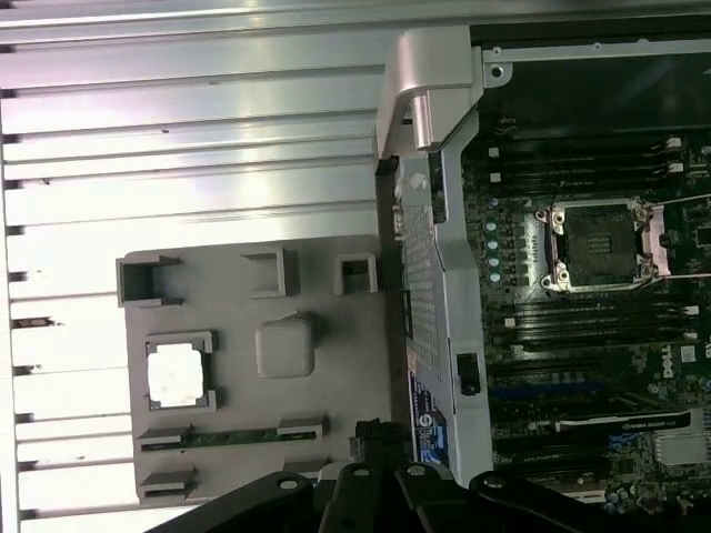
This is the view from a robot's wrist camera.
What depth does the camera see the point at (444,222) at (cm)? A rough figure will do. about 22 cm
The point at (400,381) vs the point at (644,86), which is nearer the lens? the point at (644,86)
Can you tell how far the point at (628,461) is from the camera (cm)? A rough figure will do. about 35 cm
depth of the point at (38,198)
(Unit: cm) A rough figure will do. about 37 cm
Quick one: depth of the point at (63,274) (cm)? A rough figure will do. about 37 cm
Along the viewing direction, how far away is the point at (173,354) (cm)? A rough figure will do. about 35 cm
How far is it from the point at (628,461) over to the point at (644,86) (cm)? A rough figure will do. about 29 cm
